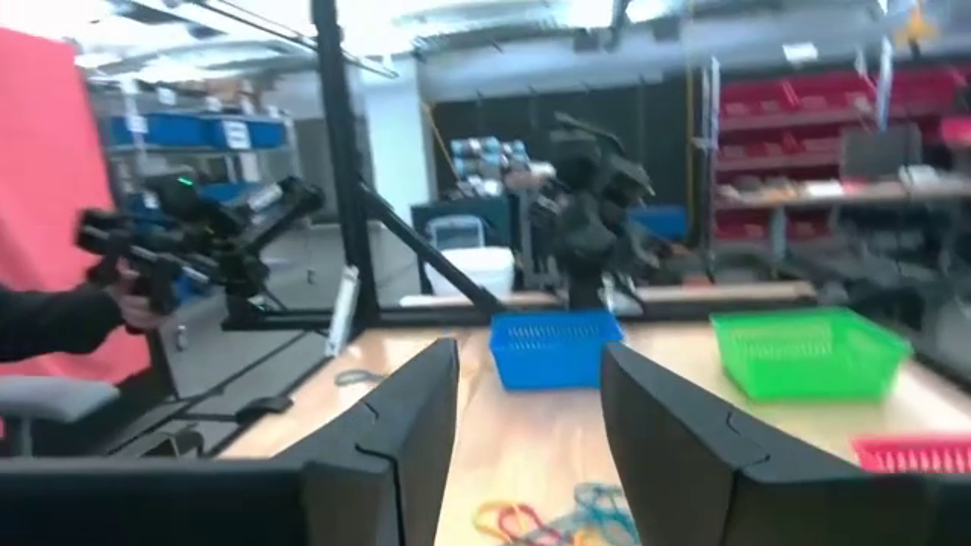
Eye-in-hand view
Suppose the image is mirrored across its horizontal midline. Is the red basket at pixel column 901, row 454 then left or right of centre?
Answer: Right
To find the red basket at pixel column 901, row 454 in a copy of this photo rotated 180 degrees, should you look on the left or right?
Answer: Left
